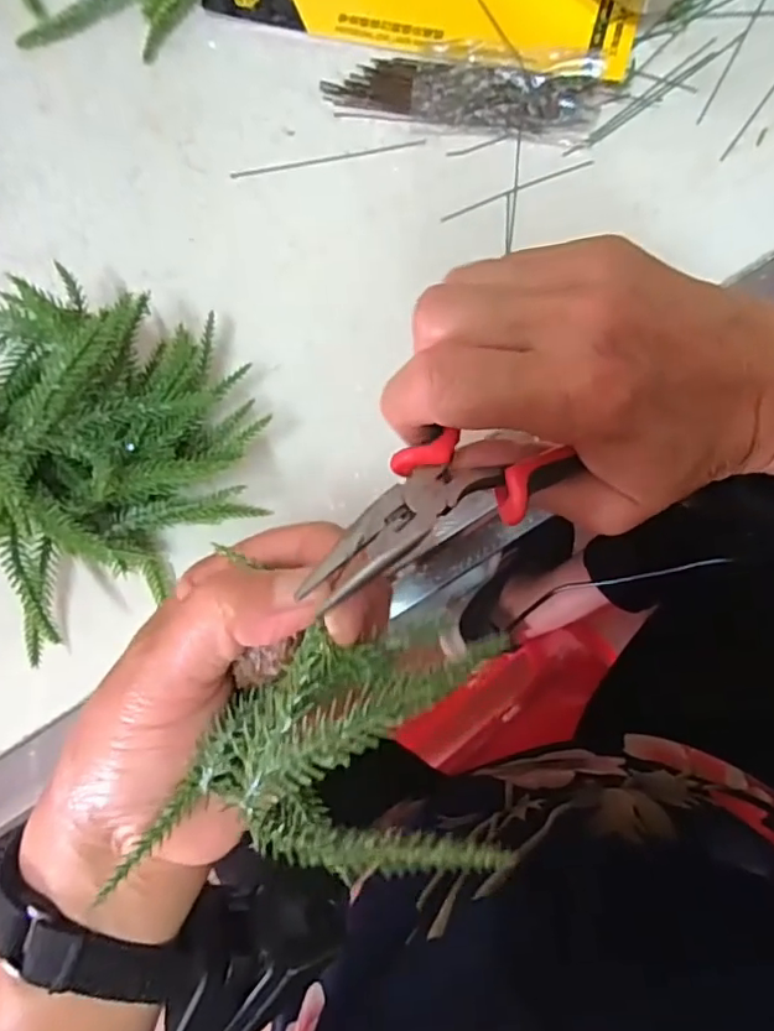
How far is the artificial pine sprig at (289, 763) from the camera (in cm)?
17.3
